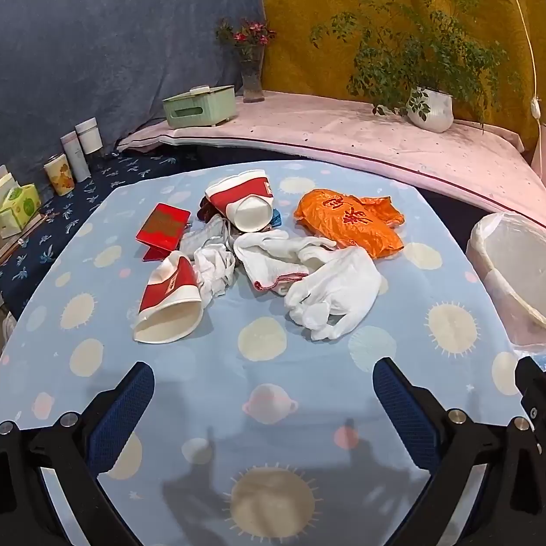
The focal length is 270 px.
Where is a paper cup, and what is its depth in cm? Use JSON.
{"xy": [172, 303], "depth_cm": 22.0}
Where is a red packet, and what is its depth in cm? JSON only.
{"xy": [162, 230], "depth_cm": 33.4}
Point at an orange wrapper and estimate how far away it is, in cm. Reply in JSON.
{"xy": [346, 219], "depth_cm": 30.0}
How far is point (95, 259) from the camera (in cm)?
37.0
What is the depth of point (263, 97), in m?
0.99
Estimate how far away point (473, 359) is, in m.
0.19
